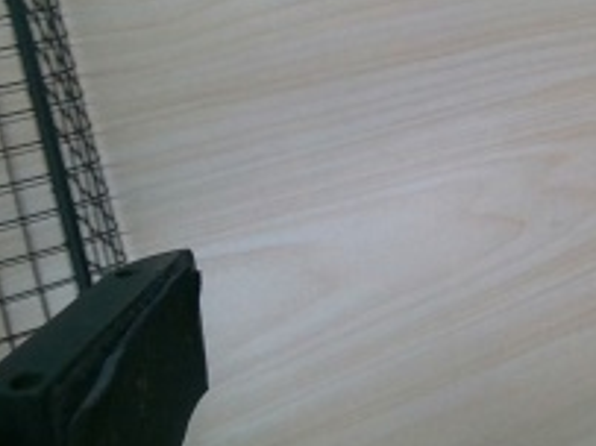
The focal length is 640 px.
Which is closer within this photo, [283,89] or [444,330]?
[444,330]

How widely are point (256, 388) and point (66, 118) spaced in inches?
4.74

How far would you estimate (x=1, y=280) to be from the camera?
231 millimetres

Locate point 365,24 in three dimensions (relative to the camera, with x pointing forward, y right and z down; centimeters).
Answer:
(26.6, 2.9, -8.3)

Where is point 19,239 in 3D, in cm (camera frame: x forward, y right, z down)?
(23.5, -9.4, 0.6)

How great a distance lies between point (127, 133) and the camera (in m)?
0.248

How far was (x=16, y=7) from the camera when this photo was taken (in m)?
0.174

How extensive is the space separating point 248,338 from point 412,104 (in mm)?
114

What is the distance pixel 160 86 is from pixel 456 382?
0.518 ft

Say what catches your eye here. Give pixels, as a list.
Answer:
- basket mesh (45, 154)

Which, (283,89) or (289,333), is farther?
(283,89)

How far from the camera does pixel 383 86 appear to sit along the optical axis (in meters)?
0.259

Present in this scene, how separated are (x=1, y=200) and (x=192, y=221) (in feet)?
0.210

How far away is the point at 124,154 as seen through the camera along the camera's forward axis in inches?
9.68

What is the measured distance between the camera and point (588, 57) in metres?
0.268

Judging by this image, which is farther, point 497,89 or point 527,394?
point 497,89

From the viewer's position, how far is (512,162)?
25.2 cm

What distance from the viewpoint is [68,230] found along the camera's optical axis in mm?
157
